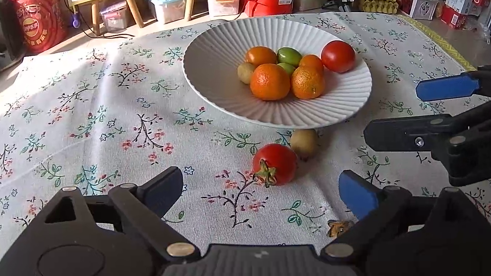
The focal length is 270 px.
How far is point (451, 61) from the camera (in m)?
0.395
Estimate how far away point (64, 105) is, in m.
0.266
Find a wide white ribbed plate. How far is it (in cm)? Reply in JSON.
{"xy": [213, 56], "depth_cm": 30.6}
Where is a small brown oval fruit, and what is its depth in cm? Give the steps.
Location: (303, 140)
Opposite edges: (290, 144), (317, 144)
Apparent size = 317 − 290 = 27 px
Physical size ≈ 2.4 cm
Depth = focal length × physical size / apparent size = 270 × 2.4 / 27 = 24.0 cm
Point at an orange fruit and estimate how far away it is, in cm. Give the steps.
Location: (269, 79)
Opposite edges: (250, 82), (290, 82)
Apparent size = 290 − 250 = 40 px
Physical size ≈ 3.9 cm
Depth = focal length × physical size / apparent size = 270 × 3.9 / 40 = 26.3 cm
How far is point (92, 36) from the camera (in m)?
1.026
